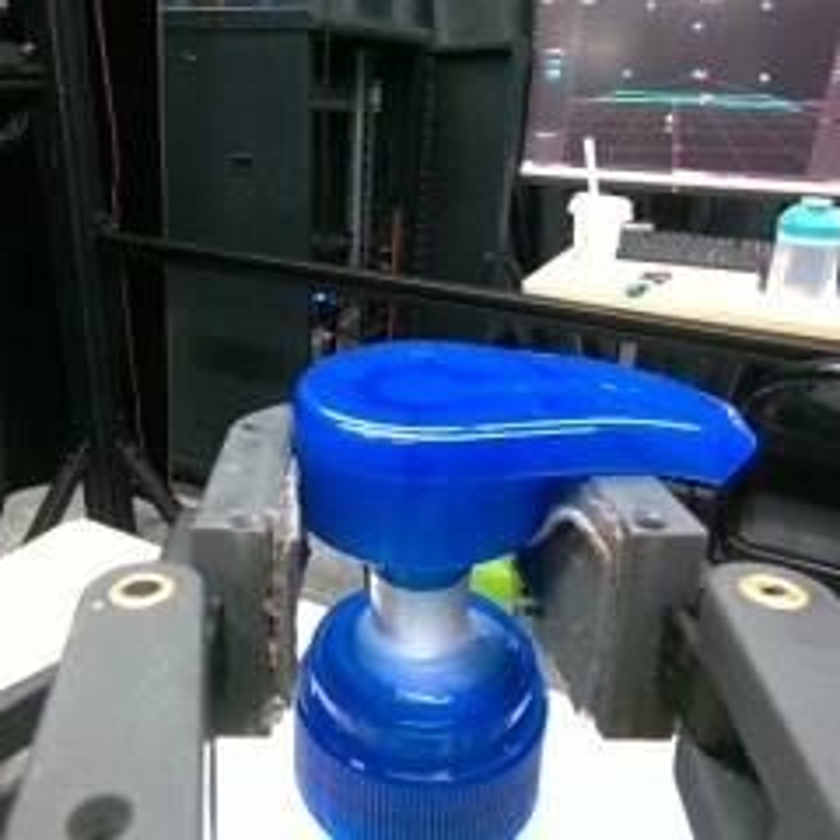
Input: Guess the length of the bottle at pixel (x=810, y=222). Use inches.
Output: 5 inches.
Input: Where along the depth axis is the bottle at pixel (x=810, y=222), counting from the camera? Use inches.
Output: 42 inches.
